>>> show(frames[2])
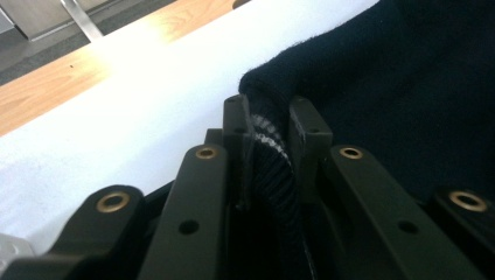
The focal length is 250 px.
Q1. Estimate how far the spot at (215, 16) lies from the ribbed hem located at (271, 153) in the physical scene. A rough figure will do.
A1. Approx. 33 cm

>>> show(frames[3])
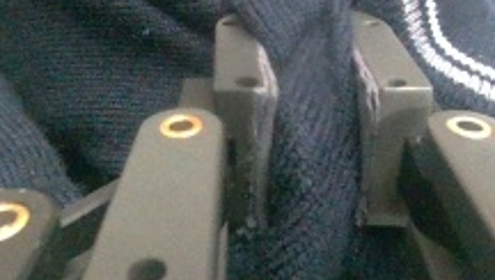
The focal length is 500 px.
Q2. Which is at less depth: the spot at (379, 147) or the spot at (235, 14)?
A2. The spot at (379, 147)

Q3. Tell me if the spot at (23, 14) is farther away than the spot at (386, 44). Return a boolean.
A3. True

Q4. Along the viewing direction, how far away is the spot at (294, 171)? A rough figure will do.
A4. Approx. 9 cm

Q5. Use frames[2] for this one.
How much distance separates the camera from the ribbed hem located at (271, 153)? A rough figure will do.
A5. Approx. 9 cm

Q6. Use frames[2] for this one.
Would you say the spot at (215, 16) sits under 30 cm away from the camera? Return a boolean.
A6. False

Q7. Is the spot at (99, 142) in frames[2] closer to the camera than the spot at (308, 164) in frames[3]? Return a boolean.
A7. False

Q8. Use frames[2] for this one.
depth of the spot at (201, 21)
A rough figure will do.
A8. Approx. 36 cm

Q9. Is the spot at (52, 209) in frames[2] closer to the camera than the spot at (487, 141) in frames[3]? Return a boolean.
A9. False

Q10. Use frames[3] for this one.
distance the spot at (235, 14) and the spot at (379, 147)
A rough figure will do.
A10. Approx. 4 cm

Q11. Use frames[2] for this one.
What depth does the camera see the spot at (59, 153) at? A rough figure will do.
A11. Approx. 24 cm

